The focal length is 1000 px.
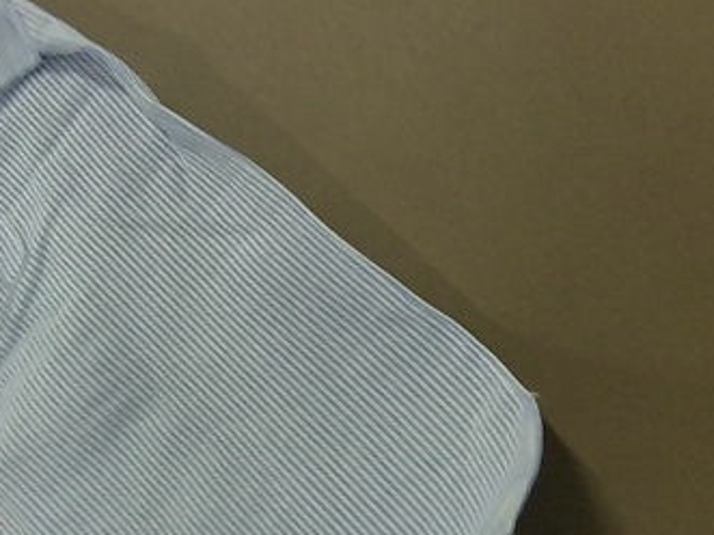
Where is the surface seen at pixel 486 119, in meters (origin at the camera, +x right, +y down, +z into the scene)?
(0.042, -0.048, 0.326)

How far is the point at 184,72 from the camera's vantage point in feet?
1.183

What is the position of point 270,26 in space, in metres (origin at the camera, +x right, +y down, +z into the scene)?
(-0.031, -0.085, 0.353)

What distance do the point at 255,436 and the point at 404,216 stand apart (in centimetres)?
8.7

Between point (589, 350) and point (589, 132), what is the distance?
6.8 centimetres

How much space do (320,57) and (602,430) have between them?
0.155 meters

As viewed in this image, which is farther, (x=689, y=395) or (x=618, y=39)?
(x=618, y=39)

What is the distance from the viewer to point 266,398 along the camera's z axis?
0.325 meters

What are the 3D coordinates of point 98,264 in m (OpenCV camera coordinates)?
(-0.091, -0.001, 0.347)

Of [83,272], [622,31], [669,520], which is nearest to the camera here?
[669,520]

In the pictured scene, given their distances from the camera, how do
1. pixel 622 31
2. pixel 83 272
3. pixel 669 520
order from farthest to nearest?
pixel 83 272, pixel 622 31, pixel 669 520

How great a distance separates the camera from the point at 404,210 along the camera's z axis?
1.081ft

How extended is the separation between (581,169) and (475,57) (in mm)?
52

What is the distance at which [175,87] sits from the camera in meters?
0.361

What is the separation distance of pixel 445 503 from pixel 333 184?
0.364 feet

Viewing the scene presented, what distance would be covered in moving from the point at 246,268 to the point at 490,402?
0.094 metres

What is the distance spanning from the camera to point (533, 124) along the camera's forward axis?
32.1cm

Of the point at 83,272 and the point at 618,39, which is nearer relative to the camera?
the point at 618,39

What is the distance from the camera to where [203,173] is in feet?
1.137

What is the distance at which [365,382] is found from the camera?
317 millimetres

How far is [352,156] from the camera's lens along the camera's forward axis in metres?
0.337

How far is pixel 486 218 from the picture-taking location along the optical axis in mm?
321

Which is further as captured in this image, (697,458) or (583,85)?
(583,85)
